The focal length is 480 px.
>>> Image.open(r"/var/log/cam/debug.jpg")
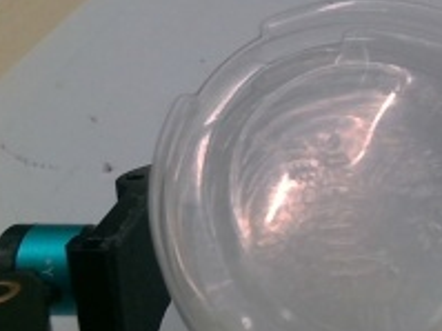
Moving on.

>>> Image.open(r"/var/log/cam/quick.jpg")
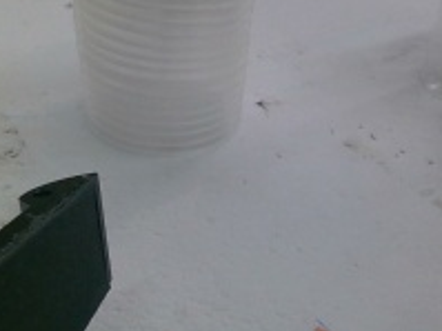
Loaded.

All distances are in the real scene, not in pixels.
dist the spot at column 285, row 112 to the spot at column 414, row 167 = 2.8 inches
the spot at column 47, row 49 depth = 10.8 inches
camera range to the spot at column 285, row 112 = 9.7 inches
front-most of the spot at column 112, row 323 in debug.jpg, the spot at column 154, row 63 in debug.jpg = the spot at column 112, row 323 in debug.jpg
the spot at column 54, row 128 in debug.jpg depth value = 11.2 inches
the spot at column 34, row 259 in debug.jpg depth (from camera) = 3.4 inches
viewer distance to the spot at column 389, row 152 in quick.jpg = 8.9 inches
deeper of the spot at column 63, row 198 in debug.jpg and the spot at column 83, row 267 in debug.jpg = the spot at column 63, row 198 in debug.jpg
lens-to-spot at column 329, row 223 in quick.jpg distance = 7.2 inches
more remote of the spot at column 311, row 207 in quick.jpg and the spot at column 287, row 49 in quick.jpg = the spot at column 287, row 49 in quick.jpg
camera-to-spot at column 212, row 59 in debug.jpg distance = 11.6 inches
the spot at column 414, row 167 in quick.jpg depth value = 8.6 inches
